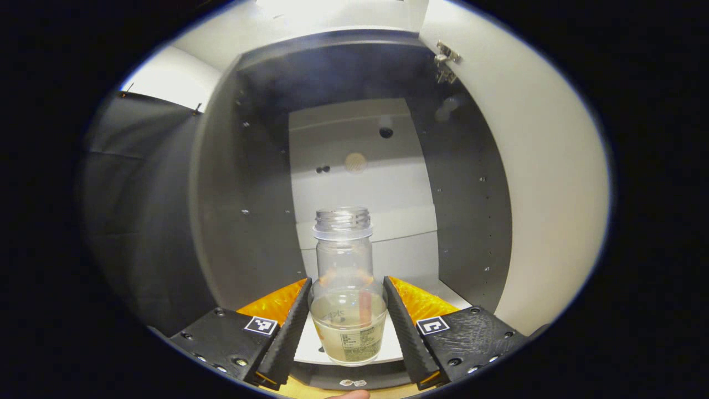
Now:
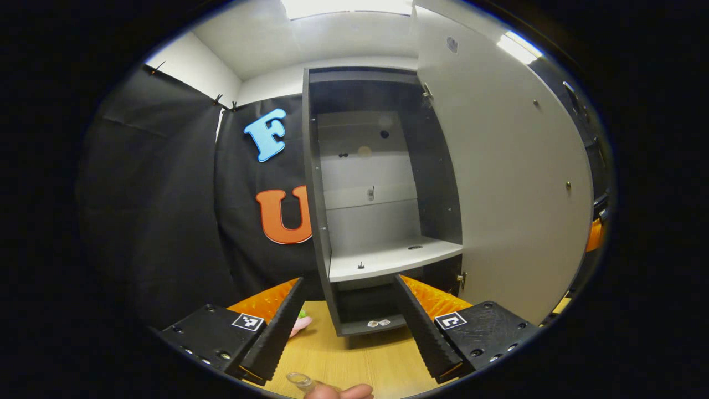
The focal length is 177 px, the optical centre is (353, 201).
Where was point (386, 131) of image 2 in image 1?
[389, 128]
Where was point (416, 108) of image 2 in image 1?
[430, 87]
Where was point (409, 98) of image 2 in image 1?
[417, 75]
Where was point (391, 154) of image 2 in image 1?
[397, 163]
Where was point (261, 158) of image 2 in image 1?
hidden
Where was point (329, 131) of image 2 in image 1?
[305, 134]
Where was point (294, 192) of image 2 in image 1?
hidden
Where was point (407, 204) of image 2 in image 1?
[422, 240]
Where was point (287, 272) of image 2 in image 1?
hidden
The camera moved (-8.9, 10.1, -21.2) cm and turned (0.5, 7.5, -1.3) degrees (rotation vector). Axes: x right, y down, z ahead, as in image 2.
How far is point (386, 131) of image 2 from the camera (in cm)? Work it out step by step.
Same point in image 1: (389, 128)
Lens distortion: too large to triangulate
Depth ≈ 64.8 cm
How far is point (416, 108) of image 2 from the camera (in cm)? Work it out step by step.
Same point in image 1: (430, 87)
Lens distortion: too large to triangulate
Depth ≈ 49.3 cm
